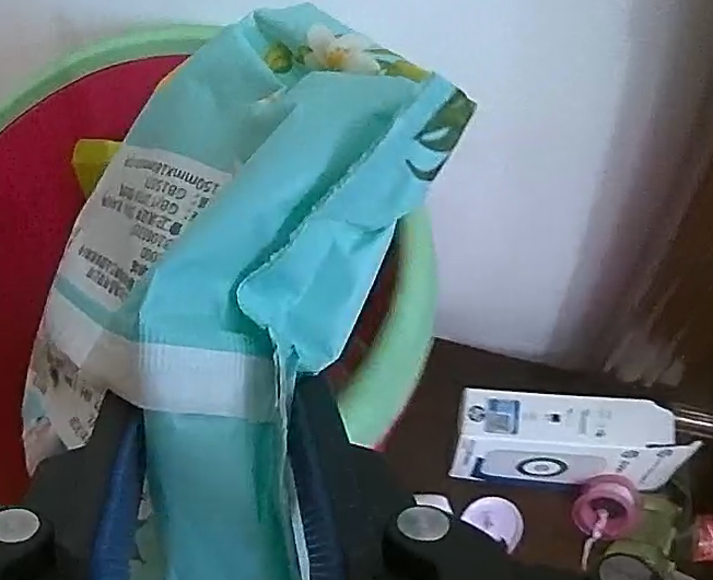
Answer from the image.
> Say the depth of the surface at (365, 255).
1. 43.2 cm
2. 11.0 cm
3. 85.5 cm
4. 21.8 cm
2
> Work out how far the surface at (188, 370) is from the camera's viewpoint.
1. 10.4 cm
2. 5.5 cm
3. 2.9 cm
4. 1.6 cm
1
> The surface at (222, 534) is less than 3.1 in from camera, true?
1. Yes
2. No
2
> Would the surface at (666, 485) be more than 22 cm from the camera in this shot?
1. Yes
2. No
1
